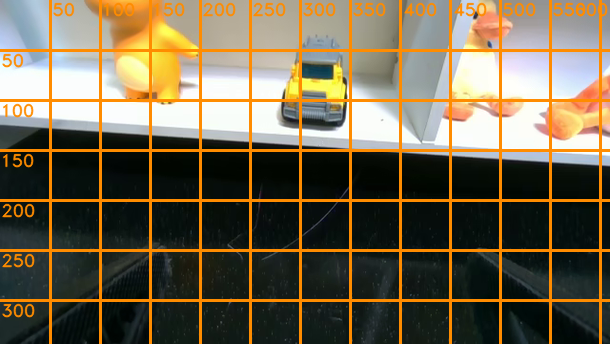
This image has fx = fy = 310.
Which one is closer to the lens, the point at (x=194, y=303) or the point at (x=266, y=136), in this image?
The point at (x=194, y=303).
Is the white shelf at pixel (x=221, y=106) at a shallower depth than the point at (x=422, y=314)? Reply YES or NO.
NO.
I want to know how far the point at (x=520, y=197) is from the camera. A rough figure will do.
383mm.
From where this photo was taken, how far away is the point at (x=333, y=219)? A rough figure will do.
336mm.
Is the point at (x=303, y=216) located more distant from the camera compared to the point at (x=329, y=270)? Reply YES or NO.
YES.
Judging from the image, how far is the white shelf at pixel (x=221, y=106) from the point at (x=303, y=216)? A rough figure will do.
152mm.
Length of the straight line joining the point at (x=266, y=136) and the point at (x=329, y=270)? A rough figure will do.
139mm.
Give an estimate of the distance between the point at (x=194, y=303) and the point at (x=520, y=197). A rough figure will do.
393mm.
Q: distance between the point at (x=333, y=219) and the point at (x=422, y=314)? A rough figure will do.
125mm.
